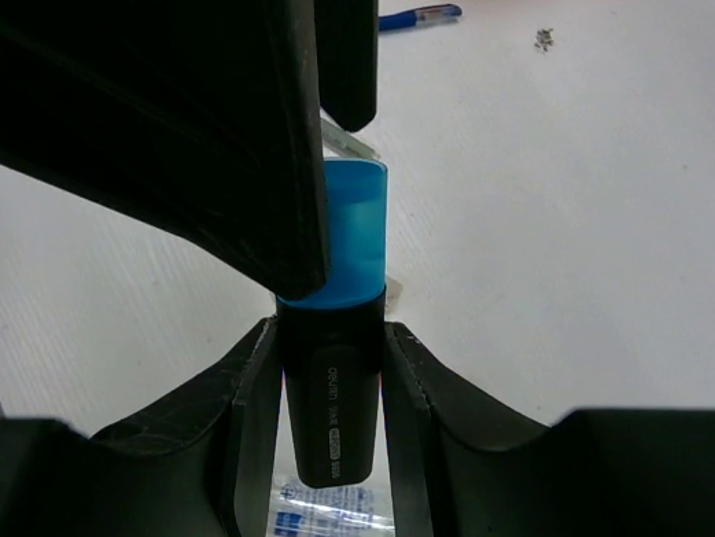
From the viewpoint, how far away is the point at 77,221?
32.8 centimetres

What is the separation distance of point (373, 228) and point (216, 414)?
0.185 ft

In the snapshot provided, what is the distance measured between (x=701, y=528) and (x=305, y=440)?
0.13 m

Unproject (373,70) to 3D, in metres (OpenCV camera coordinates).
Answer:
(0.005, -0.061, 0.166)

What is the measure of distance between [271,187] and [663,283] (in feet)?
1.19

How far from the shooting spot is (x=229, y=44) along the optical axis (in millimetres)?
79

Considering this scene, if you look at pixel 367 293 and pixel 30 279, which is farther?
pixel 30 279

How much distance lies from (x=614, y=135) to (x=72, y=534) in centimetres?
43.7

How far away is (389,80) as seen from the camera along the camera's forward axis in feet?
1.25

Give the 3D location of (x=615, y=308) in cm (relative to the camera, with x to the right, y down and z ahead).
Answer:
(17.2, 2.6, 37.0)

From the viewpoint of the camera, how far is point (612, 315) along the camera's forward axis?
368 millimetres

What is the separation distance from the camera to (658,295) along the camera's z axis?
37.7cm

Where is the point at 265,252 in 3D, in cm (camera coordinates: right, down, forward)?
(-1.9, -0.3, 11.0)

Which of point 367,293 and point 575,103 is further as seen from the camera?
point 575,103

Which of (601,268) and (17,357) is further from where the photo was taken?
(601,268)

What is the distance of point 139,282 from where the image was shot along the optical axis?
1.068ft

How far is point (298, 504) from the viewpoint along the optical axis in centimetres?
30.9

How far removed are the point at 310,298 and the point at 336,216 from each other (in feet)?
0.07

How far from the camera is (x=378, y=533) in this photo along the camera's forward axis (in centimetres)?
6.6

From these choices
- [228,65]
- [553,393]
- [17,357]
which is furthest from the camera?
[553,393]

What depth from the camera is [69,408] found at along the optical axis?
0.999 feet

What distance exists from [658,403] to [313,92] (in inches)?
14.08

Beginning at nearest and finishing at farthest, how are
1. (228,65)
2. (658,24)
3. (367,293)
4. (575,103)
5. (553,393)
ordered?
(228,65)
(367,293)
(553,393)
(575,103)
(658,24)
